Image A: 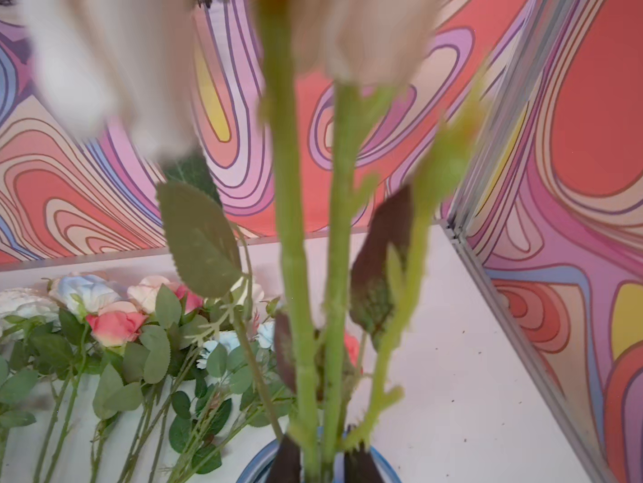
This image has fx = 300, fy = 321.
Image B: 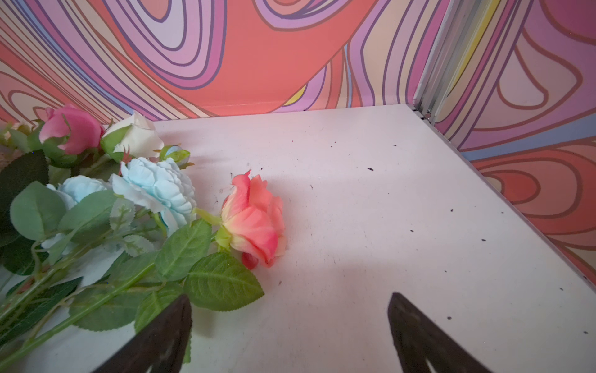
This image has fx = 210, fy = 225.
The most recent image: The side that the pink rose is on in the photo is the left.
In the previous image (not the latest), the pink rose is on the left.
